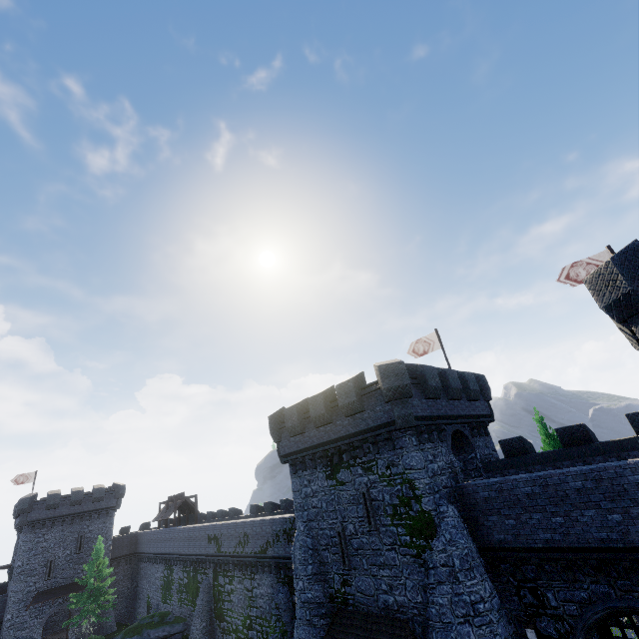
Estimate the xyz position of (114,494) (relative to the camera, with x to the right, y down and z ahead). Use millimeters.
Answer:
(-30062, 25674, 46812)

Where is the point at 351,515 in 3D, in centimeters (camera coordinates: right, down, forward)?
(172, 1043, 1698)

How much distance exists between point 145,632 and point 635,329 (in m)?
44.9

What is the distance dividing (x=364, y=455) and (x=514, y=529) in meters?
7.07

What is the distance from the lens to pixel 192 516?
45.4 metres

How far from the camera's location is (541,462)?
54.3ft

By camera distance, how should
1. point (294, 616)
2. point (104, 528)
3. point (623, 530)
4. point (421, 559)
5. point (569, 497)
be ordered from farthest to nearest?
1. point (104, 528)
2. point (294, 616)
3. point (421, 559)
4. point (569, 497)
5. point (623, 530)

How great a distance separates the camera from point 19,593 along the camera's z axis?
37531mm

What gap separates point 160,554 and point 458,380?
4480 centimetres

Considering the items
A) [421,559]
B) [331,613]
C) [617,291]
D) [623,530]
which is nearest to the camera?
[617,291]

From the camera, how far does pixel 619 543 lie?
1152 cm

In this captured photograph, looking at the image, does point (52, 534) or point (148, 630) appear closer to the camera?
point (148, 630)

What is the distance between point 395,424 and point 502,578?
7.98 meters

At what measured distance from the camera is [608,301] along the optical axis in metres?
10.5

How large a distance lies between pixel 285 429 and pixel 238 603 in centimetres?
1896

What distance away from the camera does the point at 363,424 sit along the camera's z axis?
16.9 meters

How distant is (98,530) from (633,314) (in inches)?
2392

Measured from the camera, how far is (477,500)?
15172 mm

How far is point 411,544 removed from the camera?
14.3 meters

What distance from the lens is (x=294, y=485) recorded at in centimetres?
2075

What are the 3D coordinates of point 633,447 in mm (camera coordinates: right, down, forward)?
(13967, 5707, 14211)

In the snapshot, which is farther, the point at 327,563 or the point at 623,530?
the point at 327,563
